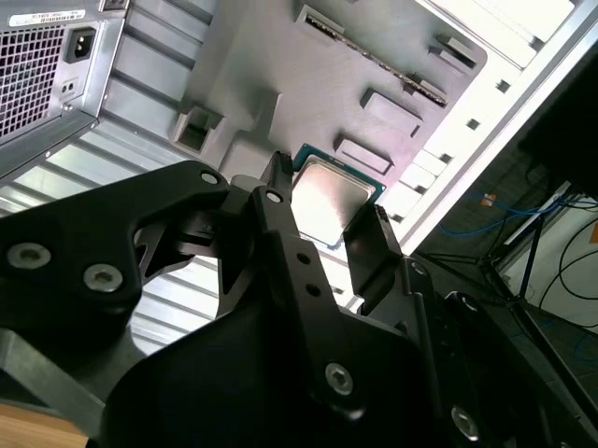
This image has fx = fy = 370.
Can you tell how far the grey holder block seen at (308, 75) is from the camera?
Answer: 32.0 centimeters.
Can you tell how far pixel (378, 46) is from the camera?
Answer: 30.7 centimeters.
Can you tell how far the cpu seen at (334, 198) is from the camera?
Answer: 15.4 centimeters.
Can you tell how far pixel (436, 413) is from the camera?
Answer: 6.8 centimeters.
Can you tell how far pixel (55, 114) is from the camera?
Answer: 28.9 centimeters.
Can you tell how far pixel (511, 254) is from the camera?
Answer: 131.7 centimeters.
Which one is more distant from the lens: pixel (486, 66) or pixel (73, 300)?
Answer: Pixel (486, 66).
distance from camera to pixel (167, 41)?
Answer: 31.1 centimeters.
